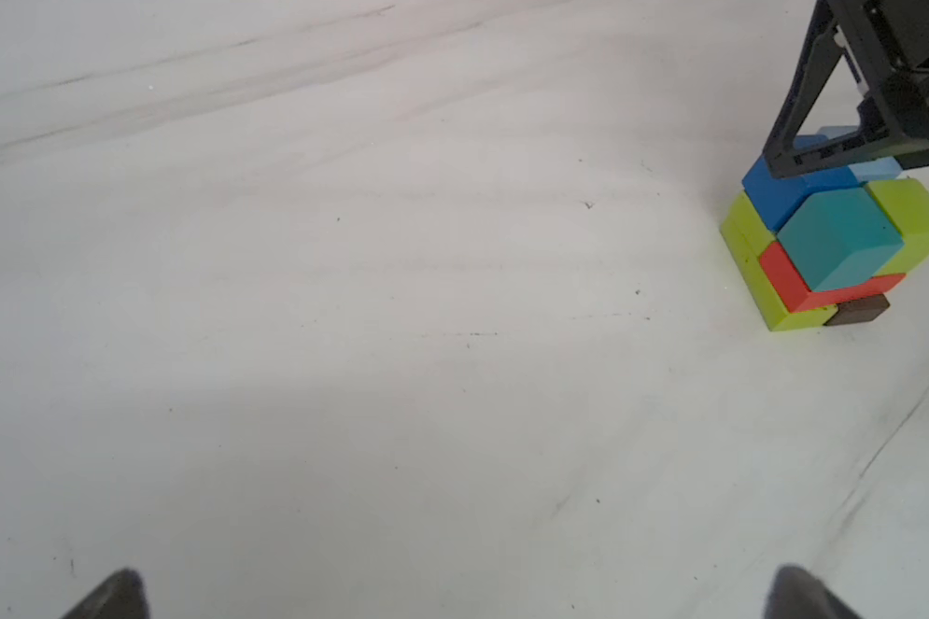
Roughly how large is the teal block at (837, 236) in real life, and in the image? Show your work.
True size ~ 4.3 cm
Edge pixels: (810, 196), (867, 280)
Apparent size = sqrt((867 - 810)**2 + (280 - 196)**2) = 102 px
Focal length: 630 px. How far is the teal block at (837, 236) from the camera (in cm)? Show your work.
Depth = focal length * true size / apparent size = 630 * 4.3 / 102 = 26.6 cm
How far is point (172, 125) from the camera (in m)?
0.32
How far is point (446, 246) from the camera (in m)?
0.30
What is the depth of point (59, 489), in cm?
21.8
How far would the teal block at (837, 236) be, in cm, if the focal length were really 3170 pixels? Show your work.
Depth = focal length * true size / apparent size = 3170 * 4.3 / 102 = 133.6 cm
